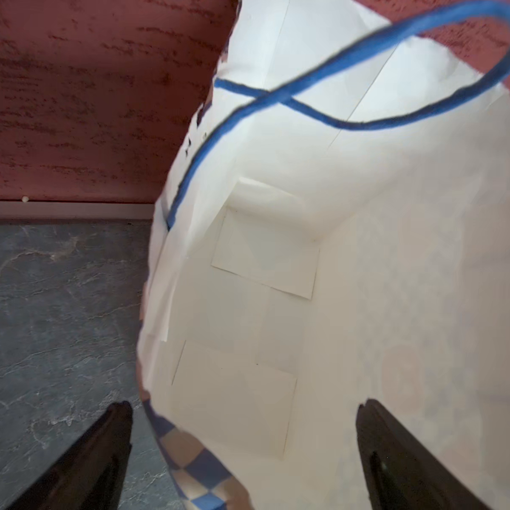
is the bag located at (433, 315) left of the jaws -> nope
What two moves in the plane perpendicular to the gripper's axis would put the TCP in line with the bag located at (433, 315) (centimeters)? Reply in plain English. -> The in-plane displacement from the gripper axis to the bag located at (433, 315) amounts to 14.0 cm to the right and 4.7 cm down.
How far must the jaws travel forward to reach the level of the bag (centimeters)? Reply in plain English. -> The axial distance from the jaws to the bag is 10.8 cm.
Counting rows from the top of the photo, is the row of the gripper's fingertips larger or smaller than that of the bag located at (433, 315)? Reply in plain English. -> The row number is larger for the gripper's fingertips.
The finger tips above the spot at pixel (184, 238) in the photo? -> Nope.
